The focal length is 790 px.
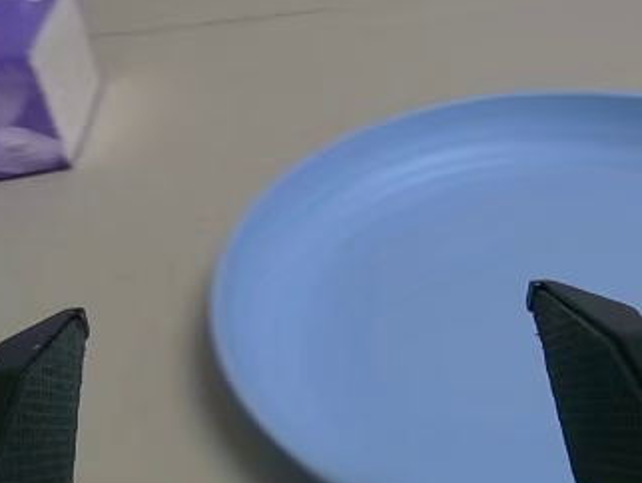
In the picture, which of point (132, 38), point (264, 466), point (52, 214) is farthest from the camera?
point (132, 38)

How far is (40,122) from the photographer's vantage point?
0.340 metres

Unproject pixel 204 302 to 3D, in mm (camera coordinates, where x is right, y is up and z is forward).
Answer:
(-40, -21, 267)

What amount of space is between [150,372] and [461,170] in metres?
0.131

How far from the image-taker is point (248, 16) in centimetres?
48.4

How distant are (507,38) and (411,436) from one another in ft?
0.853

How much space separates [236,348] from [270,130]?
0.537ft

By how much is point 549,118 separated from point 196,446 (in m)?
0.170

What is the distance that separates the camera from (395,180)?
0.940 ft

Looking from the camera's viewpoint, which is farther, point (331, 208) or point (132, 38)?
point (132, 38)

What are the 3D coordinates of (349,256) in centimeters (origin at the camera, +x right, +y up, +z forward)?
(0.9, -0.5, 26.5)

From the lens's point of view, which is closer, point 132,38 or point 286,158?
point 286,158

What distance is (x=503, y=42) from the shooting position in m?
0.404

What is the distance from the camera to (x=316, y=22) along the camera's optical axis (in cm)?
46.1

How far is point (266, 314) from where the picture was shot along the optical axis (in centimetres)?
24.1

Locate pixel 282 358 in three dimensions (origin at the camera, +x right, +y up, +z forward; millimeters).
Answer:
(-12, -34, 229)

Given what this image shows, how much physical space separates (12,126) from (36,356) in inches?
10.49

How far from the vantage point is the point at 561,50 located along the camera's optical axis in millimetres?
387

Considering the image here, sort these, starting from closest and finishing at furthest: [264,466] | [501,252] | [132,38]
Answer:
1. [264,466]
2. [501,252]
3. [132,38]

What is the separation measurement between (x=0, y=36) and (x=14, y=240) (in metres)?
0.088

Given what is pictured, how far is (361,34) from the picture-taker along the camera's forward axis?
0.438 m

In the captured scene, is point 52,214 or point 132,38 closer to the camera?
point 52,214

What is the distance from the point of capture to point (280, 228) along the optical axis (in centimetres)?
26.5
